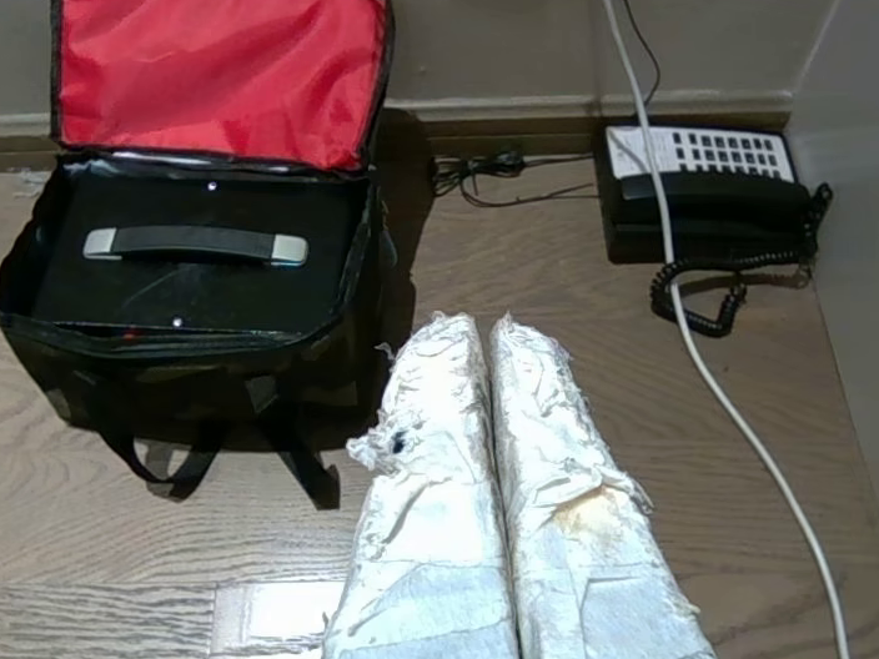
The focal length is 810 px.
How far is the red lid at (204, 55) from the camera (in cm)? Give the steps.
Actual span ≈ 31.1 cm
Edge pixels: (56, 42), (386, 72)
Span in pixels = √((386 - 56)² + (72 - 42)²) = 331 px
Distance = focal length × actual span / span in pixels = 810 × 31.1 / 331 = 76.1 cm
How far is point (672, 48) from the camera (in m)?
0.826
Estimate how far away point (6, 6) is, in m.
0.775
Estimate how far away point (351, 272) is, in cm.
66.5
